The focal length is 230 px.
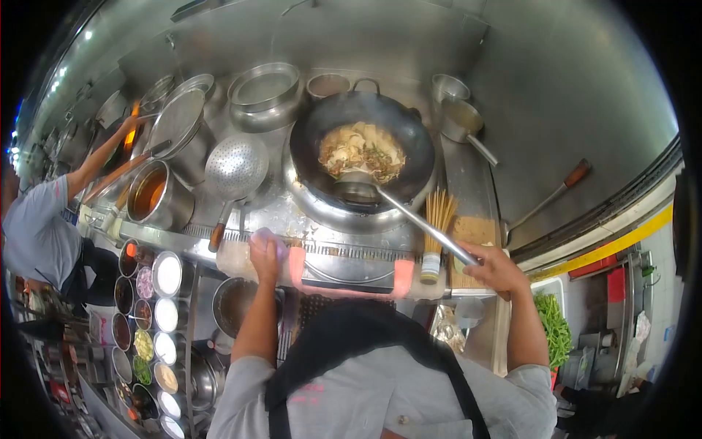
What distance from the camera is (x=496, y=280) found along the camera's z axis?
1.123ft

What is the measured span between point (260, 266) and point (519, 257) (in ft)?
2.387

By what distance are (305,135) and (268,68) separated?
448 mm

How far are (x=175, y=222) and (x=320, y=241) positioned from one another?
1.899 ft

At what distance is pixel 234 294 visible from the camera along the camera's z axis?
0.834 metres

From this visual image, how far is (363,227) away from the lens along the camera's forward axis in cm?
73.3

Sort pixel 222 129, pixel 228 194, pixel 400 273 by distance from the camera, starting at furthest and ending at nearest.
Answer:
pixel 222 129 → pixel 228 194 → pixel 400 273

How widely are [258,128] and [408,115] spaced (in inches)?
24.23

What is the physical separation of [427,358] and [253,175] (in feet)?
2.466

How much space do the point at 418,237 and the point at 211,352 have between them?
3.398 feet

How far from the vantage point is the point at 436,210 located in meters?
0.658

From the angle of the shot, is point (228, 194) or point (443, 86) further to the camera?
point (443, 86)

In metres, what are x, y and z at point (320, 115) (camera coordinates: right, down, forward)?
(-0.093, -0.382, 0.715)

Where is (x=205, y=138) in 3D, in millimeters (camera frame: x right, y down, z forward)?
(-540, -331, 691)

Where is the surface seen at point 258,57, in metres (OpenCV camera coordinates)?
(-0.438, -0.828, 0.821)

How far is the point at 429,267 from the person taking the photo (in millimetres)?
585

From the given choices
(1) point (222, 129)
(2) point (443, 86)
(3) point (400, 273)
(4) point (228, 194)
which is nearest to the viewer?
(3) point (400, 273)

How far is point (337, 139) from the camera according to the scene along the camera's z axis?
0.723 meters

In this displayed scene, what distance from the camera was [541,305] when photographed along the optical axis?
0.647 m

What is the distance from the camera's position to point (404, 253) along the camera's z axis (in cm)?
69.8

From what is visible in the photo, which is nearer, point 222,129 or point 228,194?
point 228,194

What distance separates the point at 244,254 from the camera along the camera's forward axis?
61.9 centimetres
